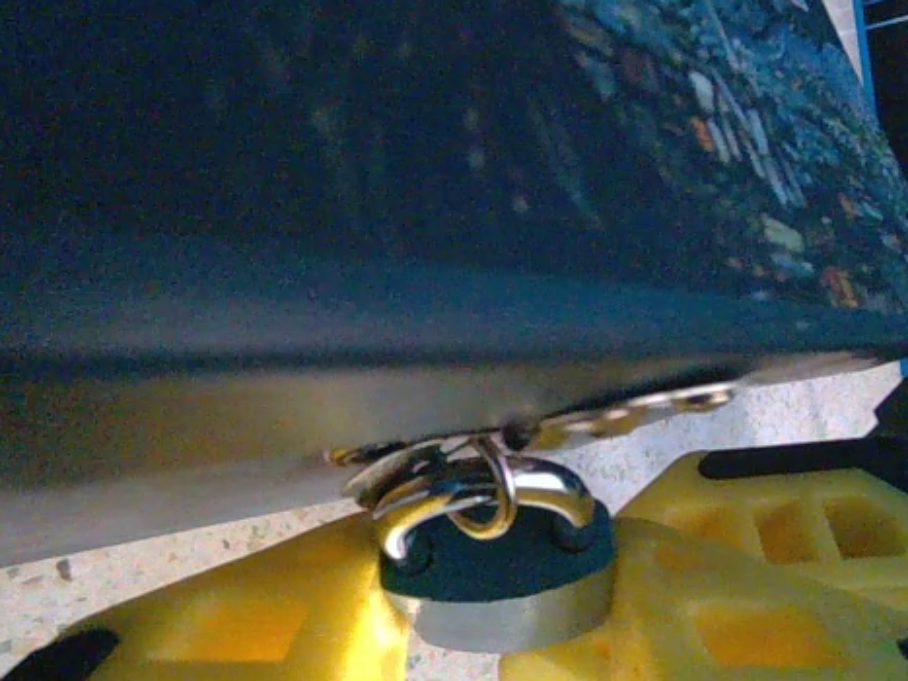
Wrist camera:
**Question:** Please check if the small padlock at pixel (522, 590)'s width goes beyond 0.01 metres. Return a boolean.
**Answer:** True

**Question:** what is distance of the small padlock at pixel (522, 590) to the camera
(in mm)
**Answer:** 77

